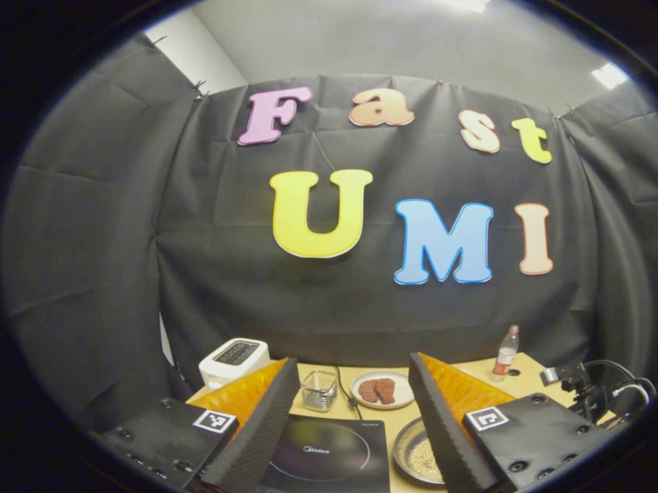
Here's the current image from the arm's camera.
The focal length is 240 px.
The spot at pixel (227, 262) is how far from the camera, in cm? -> around 84.3 cm
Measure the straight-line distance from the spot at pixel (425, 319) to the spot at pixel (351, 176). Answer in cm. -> around 63.8 cm
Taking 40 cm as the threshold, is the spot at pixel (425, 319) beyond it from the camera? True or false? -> true
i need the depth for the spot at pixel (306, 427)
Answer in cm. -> around 40.3 cm
